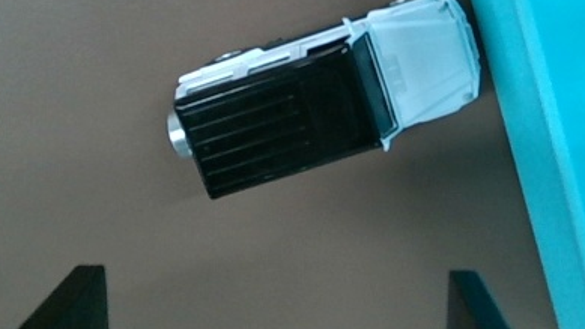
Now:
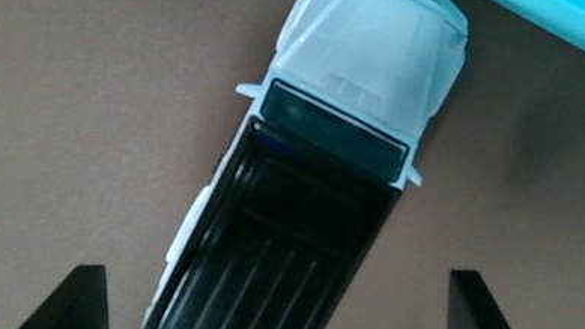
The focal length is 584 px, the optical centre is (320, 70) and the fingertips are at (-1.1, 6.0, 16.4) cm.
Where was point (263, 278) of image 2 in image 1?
[276, 127]
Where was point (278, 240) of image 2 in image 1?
[302, 115]
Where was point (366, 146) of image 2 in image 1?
[381, 108]
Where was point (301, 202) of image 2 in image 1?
[331, 106]
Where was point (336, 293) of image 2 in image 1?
[302, 166]
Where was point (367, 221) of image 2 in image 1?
[352, 145]
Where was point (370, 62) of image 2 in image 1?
[419, 68]
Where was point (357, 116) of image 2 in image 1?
[387, 89]
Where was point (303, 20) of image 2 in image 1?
[406, 15]
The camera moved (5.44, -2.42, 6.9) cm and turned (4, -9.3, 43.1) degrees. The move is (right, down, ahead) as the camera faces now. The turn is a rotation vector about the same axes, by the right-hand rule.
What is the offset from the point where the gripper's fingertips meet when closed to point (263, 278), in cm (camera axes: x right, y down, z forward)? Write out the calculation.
In image 1: (276, 127)
Lens distortion: small
With the camera's turn undone = (276, 127) rotated by (-4, 9.3, -43.1) degrees = (429, 146)
Shift in x = 429 - 263 = 166 px
Pixels from centre = 429 - 320 = 109 px
Depth = (focal length * move right - pixels from centre * move ahead) / shift = (584 * 5.44 - 109 * 6.9) / 166 = (3176.96 - 752.1) / 166 = 2424.86 / 166 = 14.6 cm
Right of the camera = (x - centre x) * depth / focal length = (263 - 320) * 14.6 / 584 = -1.4 cm
Down from the camera = (y - centre y) * depth / focal length = (278 - 70) * 14.6 / 584 = 5.2 cm
Offset = (right, down, depth) - fingertips = (-1.4, 5.2, 14.6) - (-1.1, 6.0, 16.4) = (-0.3, -0.8, -1.8) cm
Between the fingers? yes
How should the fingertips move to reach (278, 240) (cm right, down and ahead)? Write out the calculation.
In image 1: (302, 115)
Lens distortion: small
With the camera's turn undone = (302, 115) rotated by (-4, 9.3, -43.1) degrees = (440, 119)
Shift in x = 440 - 278 = 162 px
Pixels from centre = 440 - 320 = 120 px
Depth = (focal length * move right - pixels from centre * move ahead) / shift = (584 * 5.44 - 120 * 6.9) / 162 = (3176.96 - 828) / 162 = 2348.96 / 162 = 14.5 cm
Right of the camera = (x - centre x) * depth / focal length = (278 - 320) * 14.5 / 584 = -1.0 cm
Down from the camera = (y - centre y) * depth / focal length = (240 - 70) * 14.5 / 584 = 4.2 cm
Offset = (right, down, depth) - fingertips = (-1.0, 4.2, 14.5) - (-1.1, 6.0, 16.4) = (0.1, -1.8, -1.9) cm
Between the fingers? no
